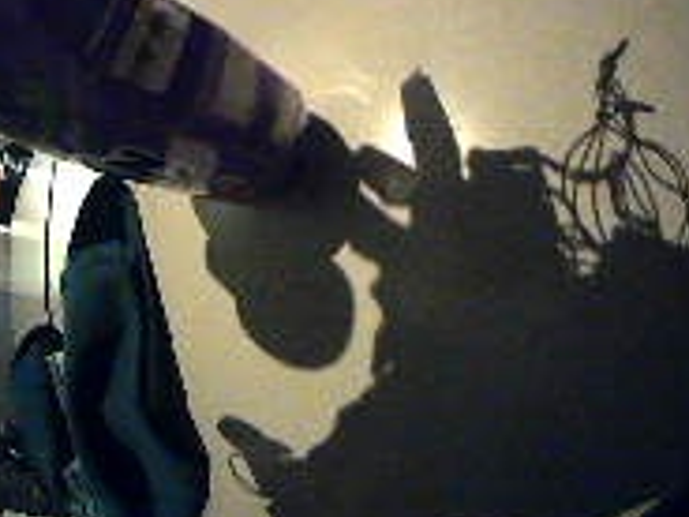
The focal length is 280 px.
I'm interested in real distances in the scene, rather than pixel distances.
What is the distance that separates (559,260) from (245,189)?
4.42 inches

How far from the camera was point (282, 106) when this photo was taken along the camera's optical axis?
7.4 centimetres

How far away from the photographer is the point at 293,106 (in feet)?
0.265

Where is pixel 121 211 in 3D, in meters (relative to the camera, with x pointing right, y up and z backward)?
(-0.169, 0.021, -0.179)

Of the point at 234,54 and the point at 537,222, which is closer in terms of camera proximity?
the point at 234,54

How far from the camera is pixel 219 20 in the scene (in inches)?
6.01

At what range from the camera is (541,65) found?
0.261 ft

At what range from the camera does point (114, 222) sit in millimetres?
177

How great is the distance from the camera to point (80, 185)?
0.252 meters

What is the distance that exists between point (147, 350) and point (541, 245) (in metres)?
0.203

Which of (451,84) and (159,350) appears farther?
(159,350)

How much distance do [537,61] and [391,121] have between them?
2.62 inches

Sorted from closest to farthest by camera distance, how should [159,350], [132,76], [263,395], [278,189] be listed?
[132,76]
[278,189]
[263,395]
[159,350]

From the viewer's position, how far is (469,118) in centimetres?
9.4

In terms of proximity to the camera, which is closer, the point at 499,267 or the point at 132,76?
the point at 132,76

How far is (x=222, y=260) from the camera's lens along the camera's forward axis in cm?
14.6

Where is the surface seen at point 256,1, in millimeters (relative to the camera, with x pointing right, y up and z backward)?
(-63, 176, -136)

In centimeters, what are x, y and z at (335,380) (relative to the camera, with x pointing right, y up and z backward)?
(-0.3, -5.2, -12.3)

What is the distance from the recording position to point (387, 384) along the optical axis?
0.114 meters

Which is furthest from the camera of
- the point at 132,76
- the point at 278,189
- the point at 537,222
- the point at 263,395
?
the point at 263,395

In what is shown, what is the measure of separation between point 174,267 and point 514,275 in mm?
177

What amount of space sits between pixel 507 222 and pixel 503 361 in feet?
0.161

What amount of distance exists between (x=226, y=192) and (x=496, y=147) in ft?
0.332
